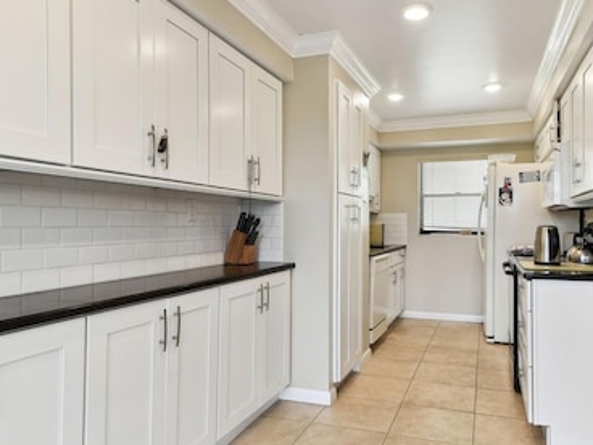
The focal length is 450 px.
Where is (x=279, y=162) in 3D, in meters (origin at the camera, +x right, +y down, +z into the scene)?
(-0.10, -0.42, 3.11)

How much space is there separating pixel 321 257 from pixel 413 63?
1740 millimetres

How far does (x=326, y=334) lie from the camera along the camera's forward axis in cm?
302

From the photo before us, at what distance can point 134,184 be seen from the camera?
220 cm

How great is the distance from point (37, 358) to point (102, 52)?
3.74 ft

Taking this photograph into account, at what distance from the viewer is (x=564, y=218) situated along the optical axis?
13.6 ft

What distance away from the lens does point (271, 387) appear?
284 centimetres

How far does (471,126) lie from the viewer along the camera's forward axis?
16.5 feet

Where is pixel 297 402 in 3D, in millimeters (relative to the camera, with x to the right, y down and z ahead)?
(20, 1229, 3076)

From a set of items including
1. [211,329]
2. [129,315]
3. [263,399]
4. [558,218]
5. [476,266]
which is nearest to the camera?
[129,315]

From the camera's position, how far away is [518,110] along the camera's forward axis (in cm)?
473

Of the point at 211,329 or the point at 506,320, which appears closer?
the point at 211,329

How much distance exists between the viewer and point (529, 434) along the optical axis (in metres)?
2.47

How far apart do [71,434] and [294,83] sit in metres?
2.45

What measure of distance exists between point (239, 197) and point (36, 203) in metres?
1.28

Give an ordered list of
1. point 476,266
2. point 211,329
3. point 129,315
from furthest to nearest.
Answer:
1. point 476,266
2. point 211,329
3. point 129,315

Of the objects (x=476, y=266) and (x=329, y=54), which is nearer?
(x=329, y=54)

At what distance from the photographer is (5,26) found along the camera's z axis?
1.48 metres

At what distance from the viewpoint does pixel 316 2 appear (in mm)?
2638

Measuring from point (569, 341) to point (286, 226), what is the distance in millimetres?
1873

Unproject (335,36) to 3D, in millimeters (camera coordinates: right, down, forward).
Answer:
(278, -1250, 2997)

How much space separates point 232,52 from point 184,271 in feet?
4.22

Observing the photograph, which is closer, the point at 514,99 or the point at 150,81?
the point at 150,81
